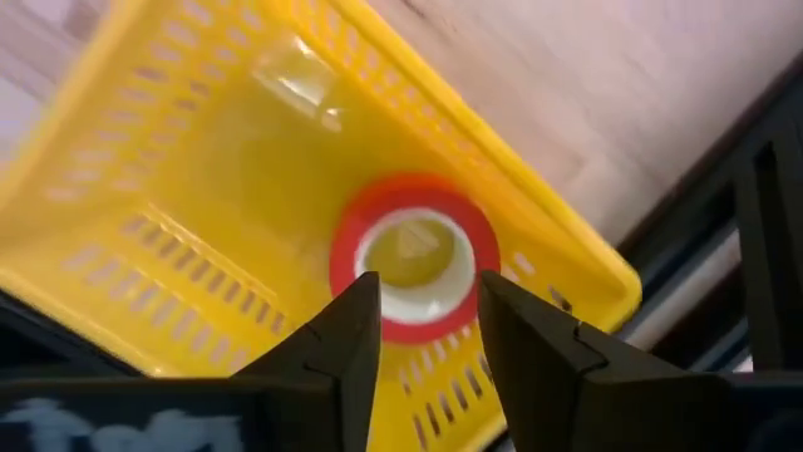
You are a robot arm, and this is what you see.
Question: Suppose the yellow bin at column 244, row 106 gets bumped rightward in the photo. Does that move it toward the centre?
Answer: yes

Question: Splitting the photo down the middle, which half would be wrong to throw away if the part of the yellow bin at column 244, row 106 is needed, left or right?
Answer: left

